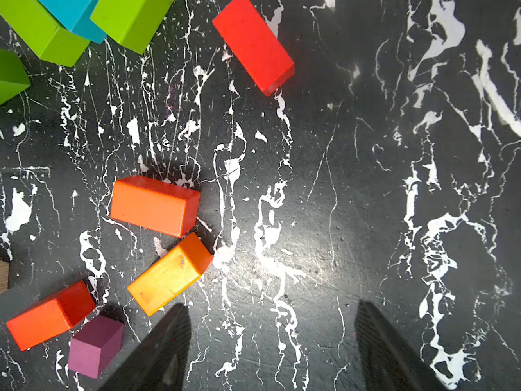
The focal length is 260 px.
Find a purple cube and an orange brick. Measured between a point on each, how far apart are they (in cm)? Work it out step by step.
Purple cube: pixel (95, 345), depth ~ 22.6 cm
Orange brick: pixel (169, 275), depth ~ 20.8 cm
Difference across the image ~ 9.6 cm
Depth difference = 22.6 - 20.8 = 1.8 cm
Distance = sqrt(difference across the image**2 + depth difference**2) = sqrt(9.6**2 + 1.8**2) = 9.8 cm
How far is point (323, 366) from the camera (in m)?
0.235
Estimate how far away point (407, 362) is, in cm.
6.6
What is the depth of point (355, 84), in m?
0.204
